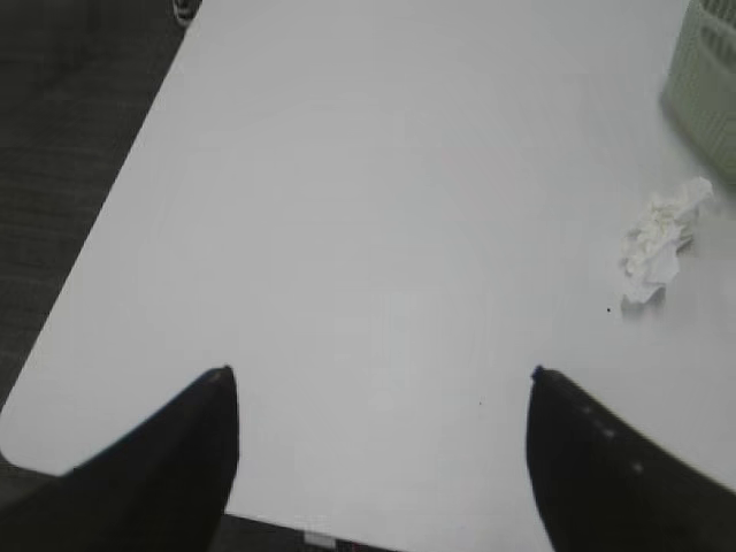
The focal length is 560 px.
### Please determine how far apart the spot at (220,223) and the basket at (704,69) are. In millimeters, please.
Roughly 355 millimetres.

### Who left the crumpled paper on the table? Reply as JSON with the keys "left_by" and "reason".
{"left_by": null, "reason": "The photo can't show who left it there."}

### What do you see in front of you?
I see a mostly bare white tabletop with a crumpled piece of white paper or tissue on the right, part of a pale green container at the upper right edge, and dark gripper fingers at the bottom.

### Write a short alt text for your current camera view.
Two dark gripper fingers over a white table with a crumpled white scrap near a pale green container.

